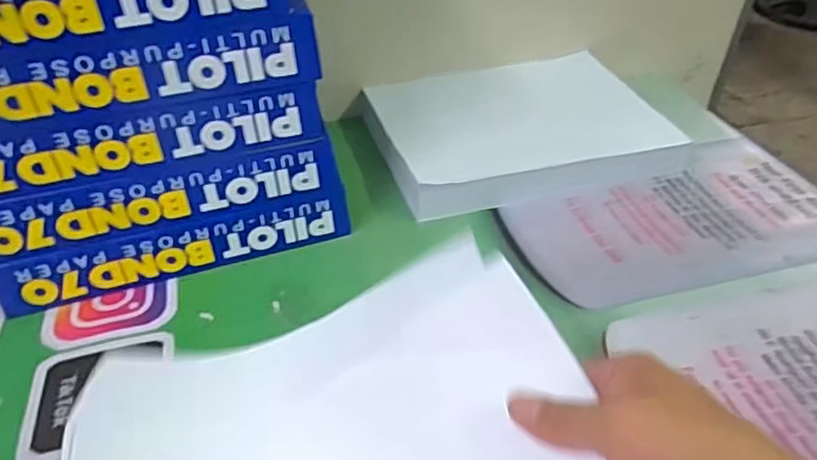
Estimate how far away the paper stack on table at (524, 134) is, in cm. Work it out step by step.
Edges: (394, 182), (683, 132)
Physical span ≈ 30.1 cm
Span in the image = √((683 - 394)² + (182 - 132)²) = 293 px
Focal length ≈ 650 px
Depth = focal length × physical span / span in the image = 650 × 30.1 / 293 = 66.8 cm
